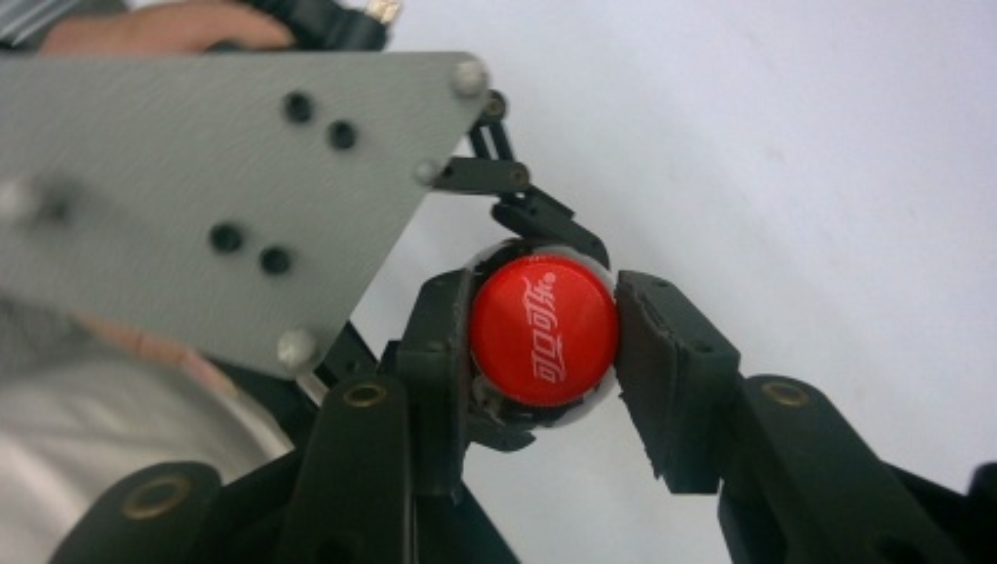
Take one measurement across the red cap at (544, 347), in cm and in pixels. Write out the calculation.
Physical span ≈ 3.1 cm
Edge pixels: (544, 252), (544, 407)
Apparent span = 407 − 252 = 155 px
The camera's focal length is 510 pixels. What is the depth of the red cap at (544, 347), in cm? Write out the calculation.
Distance from the camera = focal length × physical span ÷ apparent span = 510 × 3.1 ÷ 155 = 10.2 cm
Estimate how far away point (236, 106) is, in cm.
9.3
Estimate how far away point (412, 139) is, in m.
0.105
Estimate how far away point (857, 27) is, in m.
0.320
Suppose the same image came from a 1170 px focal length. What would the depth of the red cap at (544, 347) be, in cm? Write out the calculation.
Distance from the camera = focal length × physical span ÷ apparent span = 1170 × 3.1 ÷ 155 = 23.4 cm
